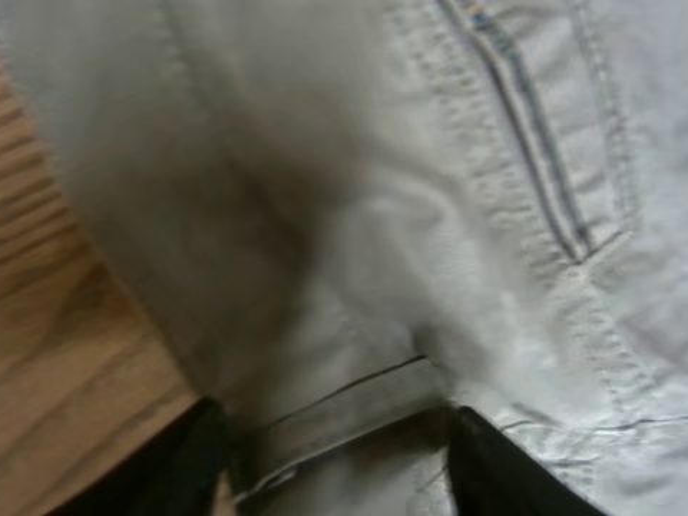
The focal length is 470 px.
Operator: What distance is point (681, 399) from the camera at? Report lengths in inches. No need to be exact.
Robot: approximately 6 inches
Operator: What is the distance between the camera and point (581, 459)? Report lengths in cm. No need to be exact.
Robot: approximately 14 centimeters
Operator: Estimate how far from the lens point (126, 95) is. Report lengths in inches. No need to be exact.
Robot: approximately 4 inches
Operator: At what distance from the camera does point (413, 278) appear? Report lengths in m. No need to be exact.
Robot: approximately 0.12 meters
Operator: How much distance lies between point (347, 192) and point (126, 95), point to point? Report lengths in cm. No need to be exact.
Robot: approximately 5 centimeters
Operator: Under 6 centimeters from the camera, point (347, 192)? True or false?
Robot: false
